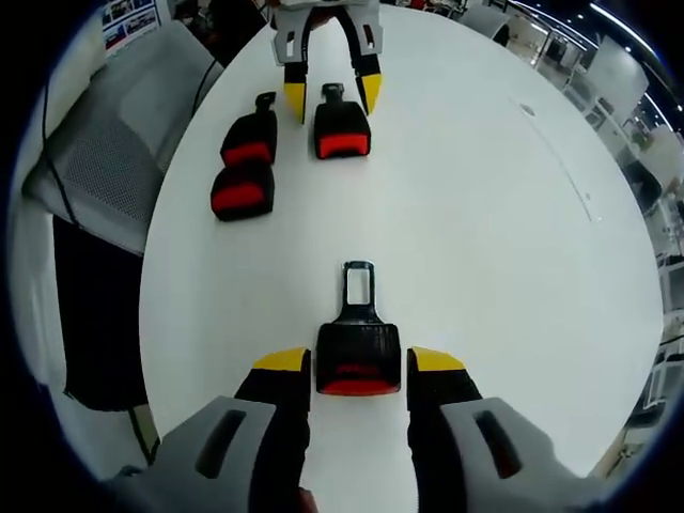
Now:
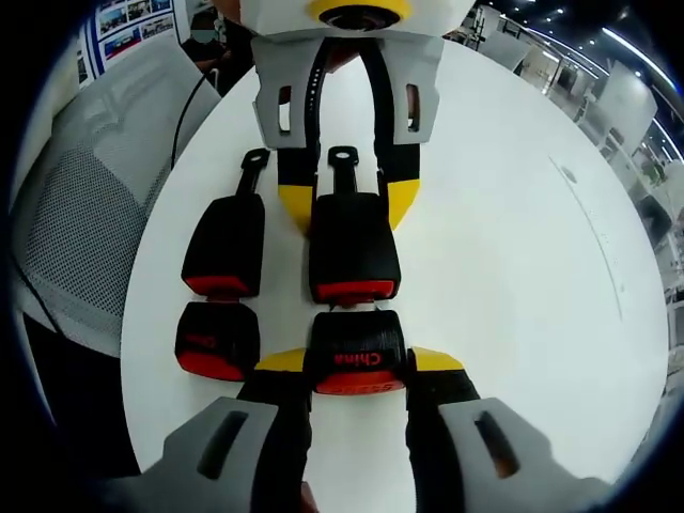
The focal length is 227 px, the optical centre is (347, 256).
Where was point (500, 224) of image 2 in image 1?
[444, 128]
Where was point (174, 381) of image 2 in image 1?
[191, 239]
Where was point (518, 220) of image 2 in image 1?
[462, 127]
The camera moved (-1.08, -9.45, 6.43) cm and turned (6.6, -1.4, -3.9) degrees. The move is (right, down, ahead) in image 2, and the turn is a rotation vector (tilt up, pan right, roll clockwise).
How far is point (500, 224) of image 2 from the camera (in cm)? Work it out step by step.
Match in image 1: (444, 128)
Lens distortion: too large to triangulate
Depth: about 18.4 cm
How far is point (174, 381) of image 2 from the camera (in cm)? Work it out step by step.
Match in image 1: (191, 239)
Lens distortion: too large to triangulate
Depth: about 10.8 cm
